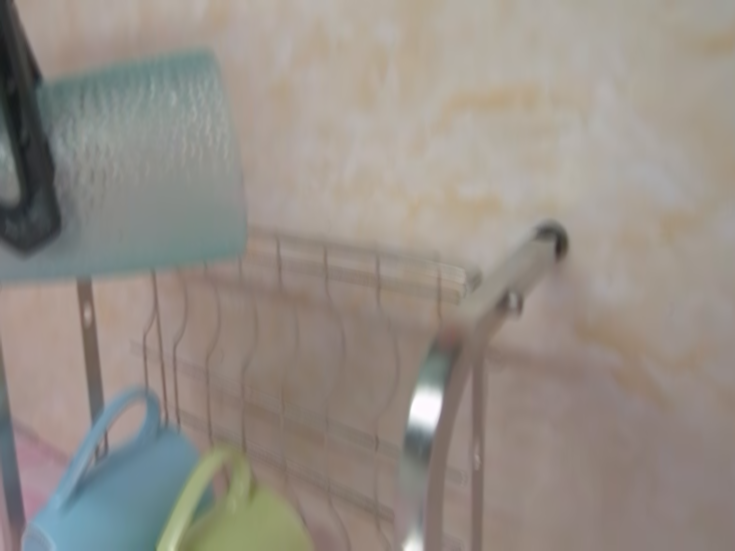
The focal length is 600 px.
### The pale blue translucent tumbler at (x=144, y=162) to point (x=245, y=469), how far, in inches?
9.1 inches or so.

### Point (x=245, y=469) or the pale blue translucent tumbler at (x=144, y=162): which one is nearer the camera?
The pale blue translucent tumbler at (x=144, y=162), it seems.

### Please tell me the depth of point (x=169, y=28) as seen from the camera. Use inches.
I'd estimate 16.5 inches.

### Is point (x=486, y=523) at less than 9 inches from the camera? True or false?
False

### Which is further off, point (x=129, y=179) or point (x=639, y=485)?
Point (x=639, y=485) is deeper.

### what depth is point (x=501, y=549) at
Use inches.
14.8 inches or so.

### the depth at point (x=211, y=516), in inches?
About 14.0 inches.

